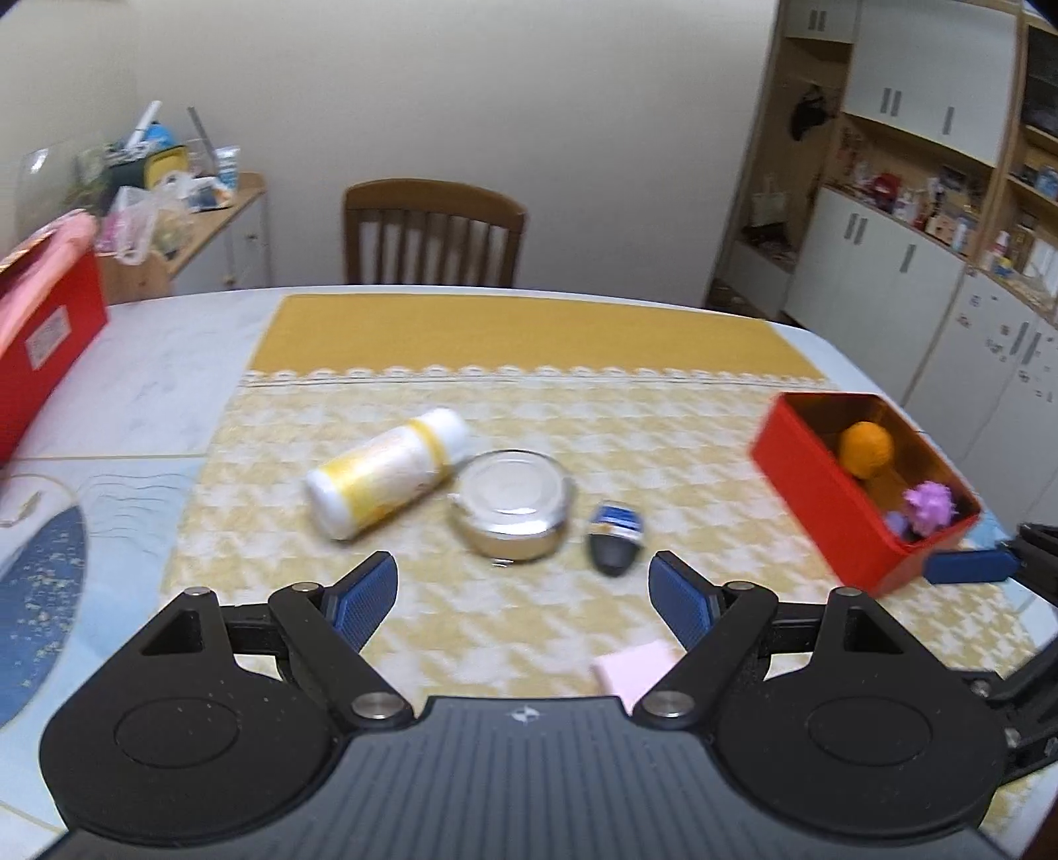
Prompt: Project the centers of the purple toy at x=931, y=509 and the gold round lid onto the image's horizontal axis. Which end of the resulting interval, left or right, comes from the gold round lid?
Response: Left.

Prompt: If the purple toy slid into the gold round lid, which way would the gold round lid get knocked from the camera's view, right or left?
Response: Left.

